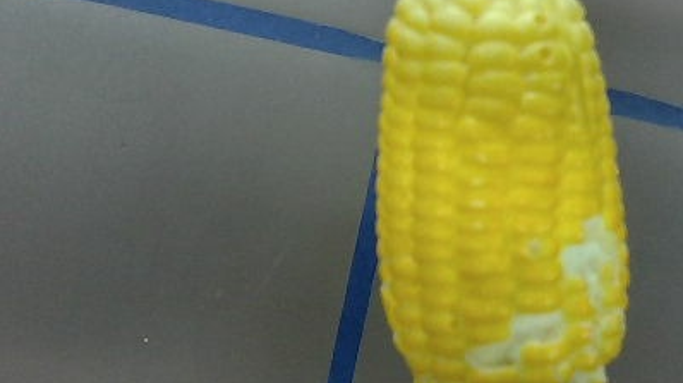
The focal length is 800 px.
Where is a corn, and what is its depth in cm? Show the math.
Location: (500, 212)
Edges: (377, 192), (619, 179)
Size in the image = √((619 − 377)² + (192 − 179)²) = 242 px
Real size ≈ 4.1 cm
Depth = focal length × real size / size in the image = 800 × 4.1 / 242 = 13.6 cm
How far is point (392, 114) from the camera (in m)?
0.134
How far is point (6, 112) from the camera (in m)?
0.299
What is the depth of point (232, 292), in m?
0.320
